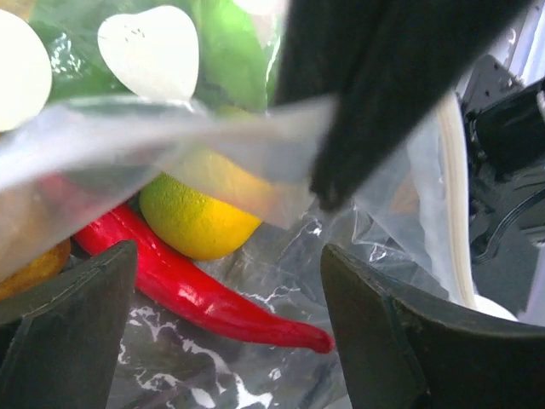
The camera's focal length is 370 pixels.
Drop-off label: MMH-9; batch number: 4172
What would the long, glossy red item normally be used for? A chilli like that is normally used to add heat and flavor to food, though this one could be a toy or decoration.
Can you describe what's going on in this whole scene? Dark gripper fingers frame a shiny red chilli and a round yellow-green fruit resting on crinkled dark plastic. Translucent plastic hangs across the view, and above it is a green surface with pale shapes, one of them like a heart. Some black equipment sits off to the right.
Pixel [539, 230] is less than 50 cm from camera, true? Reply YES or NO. YES.
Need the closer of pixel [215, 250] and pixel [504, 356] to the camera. Pixel [504, 356].
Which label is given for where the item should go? MMH-9
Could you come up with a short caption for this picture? Gripper reaching for colorful produce
